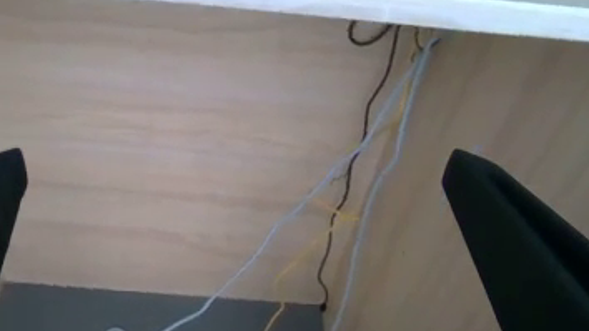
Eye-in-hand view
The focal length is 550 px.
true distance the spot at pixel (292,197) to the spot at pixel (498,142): 0.46 m
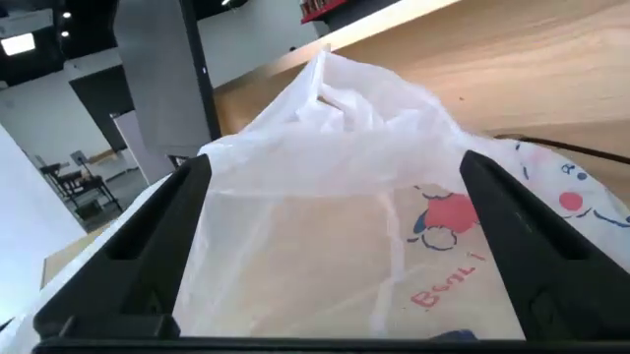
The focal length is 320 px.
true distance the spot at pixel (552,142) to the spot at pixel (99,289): 0.38 m
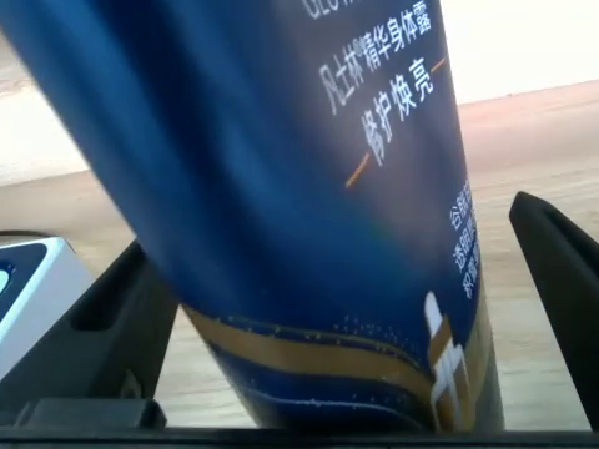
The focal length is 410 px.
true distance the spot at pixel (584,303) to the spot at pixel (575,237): 0.02 m
